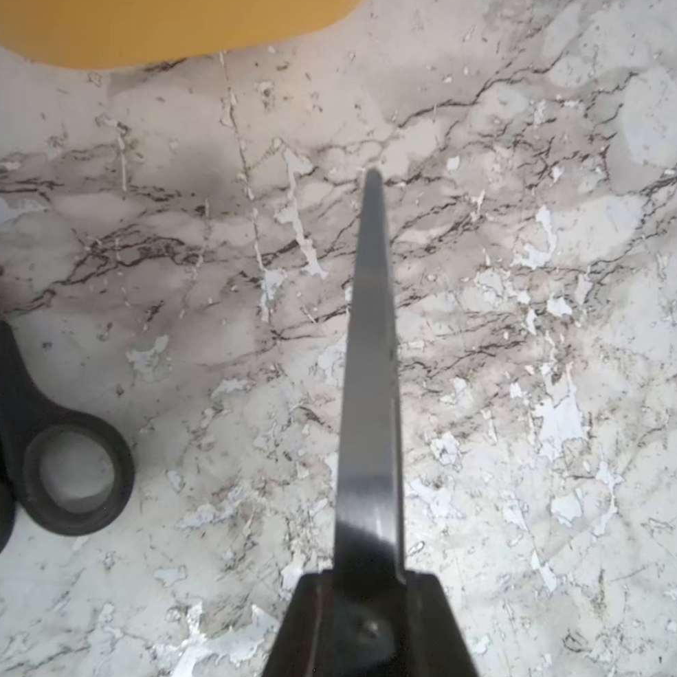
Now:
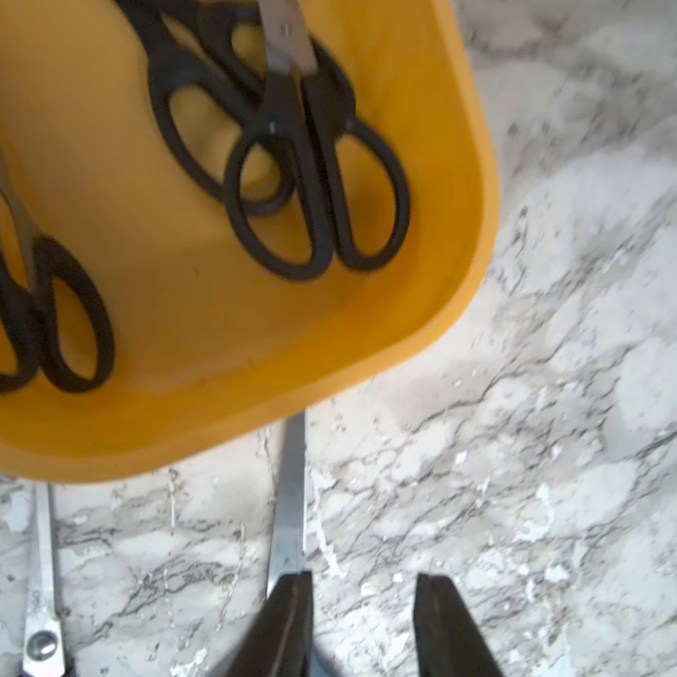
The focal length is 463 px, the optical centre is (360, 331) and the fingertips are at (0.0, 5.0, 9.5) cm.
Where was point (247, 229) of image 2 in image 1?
out of view
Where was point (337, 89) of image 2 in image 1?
out of view
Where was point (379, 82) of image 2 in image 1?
out of view
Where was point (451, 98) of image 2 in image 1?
out of view
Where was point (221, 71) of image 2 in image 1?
out of view
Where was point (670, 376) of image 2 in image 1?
[676, 111]
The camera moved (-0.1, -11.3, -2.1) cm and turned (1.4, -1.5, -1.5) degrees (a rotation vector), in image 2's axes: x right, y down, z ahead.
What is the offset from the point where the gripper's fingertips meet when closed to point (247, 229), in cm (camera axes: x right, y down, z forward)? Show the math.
Same point in image 1: out of view, so can't triangulate
Depth by eye ≈ 16.0 cm
Right of the camera ≈ -3.9 cm
Down from the camera ≈ -3.3 cm
From the fingertips = (right, down, depth) - fingertips = (-3.9, -3.3, 16.0) - (0.0, 5.0, 9.5) = (-3.9, -8.3, 6.5) cm
Would closing now pinch that exact spot? no
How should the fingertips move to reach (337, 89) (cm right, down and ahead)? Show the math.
Same point in image 1: out of view, so can't triangulate
Depth by eye ≈ 17.4 cm
Right of the camera ≈ -0.9 cm
Down from the camera ≈ -8.5 cm
From the fingertips = (right, down, depth) - fingertips = (-0.9, -8.5, 17.4) - (0.0, 5.0, 9.5) = (-0.9, -13.5, 7.9) cm
Would closing now pinch that exact spot? no
